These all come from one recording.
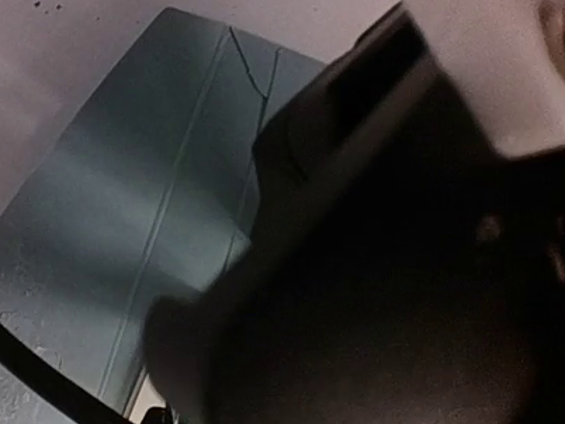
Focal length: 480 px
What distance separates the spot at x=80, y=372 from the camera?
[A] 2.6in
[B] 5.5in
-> B
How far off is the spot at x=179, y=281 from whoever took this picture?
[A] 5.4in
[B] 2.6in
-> A
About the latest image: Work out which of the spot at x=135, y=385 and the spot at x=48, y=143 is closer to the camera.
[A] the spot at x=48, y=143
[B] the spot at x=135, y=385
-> A
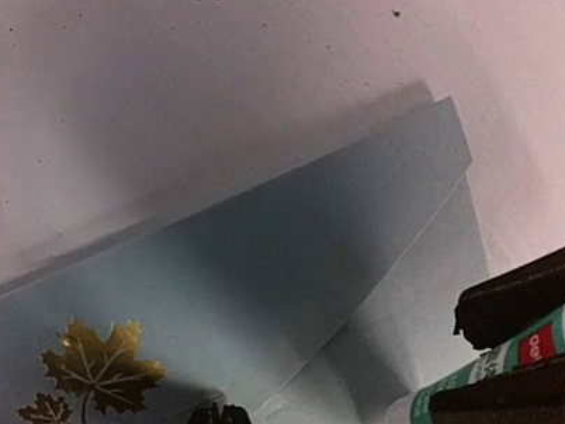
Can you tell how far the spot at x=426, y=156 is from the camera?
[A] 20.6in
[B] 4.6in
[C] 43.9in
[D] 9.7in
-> B
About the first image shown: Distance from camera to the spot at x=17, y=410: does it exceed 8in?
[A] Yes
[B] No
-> B
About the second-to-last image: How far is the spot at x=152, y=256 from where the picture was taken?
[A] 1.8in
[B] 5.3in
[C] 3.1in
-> B
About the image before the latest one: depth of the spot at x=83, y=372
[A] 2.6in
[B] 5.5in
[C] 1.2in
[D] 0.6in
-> B
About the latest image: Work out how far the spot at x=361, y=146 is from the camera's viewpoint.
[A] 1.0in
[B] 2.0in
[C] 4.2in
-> C
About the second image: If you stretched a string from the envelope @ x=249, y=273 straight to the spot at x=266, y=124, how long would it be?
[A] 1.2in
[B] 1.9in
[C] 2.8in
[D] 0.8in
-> A
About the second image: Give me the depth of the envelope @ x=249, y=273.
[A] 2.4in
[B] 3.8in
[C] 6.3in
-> B
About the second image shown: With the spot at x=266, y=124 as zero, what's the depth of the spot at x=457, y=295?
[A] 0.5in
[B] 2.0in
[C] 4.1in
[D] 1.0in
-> D
